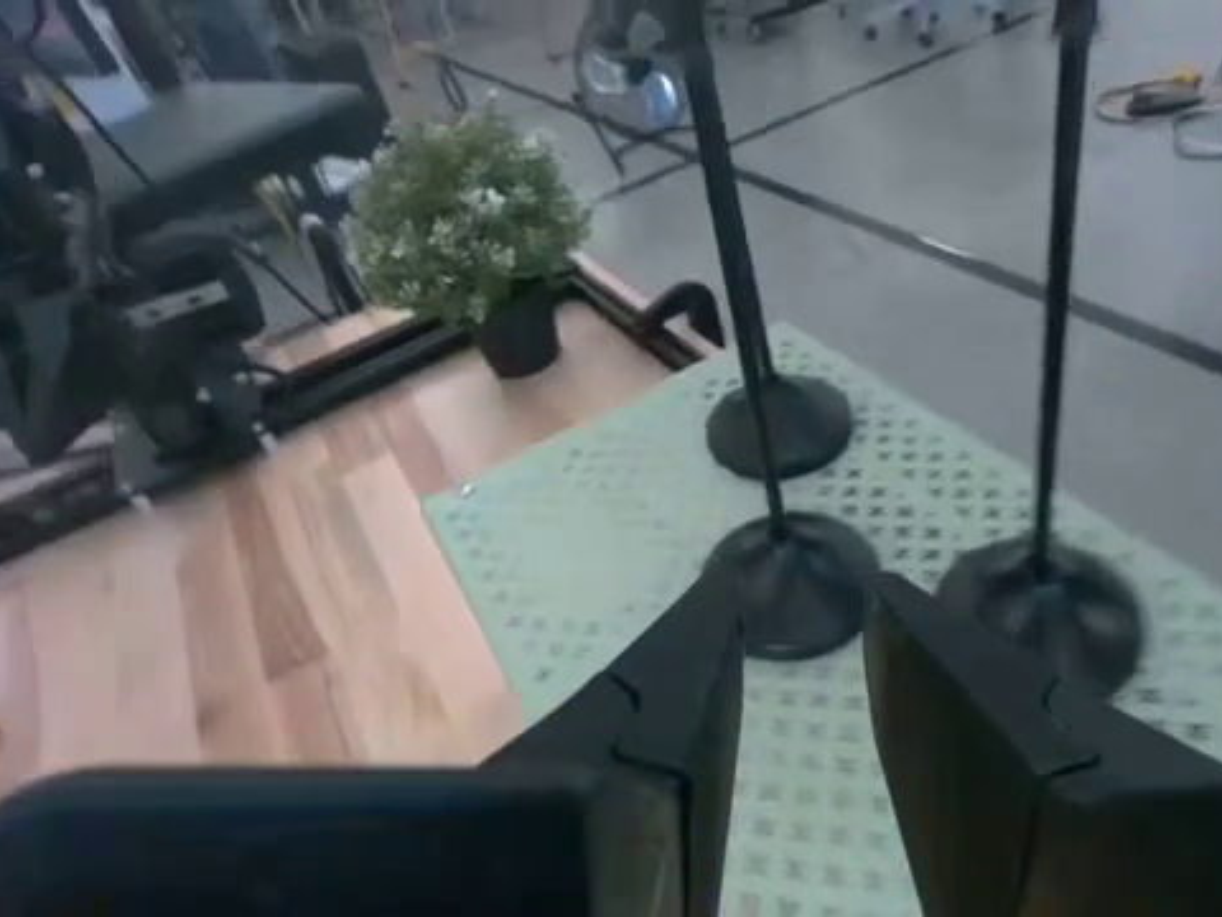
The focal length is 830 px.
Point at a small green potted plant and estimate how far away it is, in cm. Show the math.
Pixel: (474, 217)
Endpoints: (376, 166), (558, 282)
Apparent size = sqrt((558 - 376)^2 + (282 - 166)^2) = 216 px
True size: about 15.5 cm
Depth = focal length * true size / apparent size = 830 * 15.5 / 216 = 59.6 cm
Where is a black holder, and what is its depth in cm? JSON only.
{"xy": [1027, 582], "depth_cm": 27.4}
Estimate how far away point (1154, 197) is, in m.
2.296
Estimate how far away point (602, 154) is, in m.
3.449
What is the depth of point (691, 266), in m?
2.545
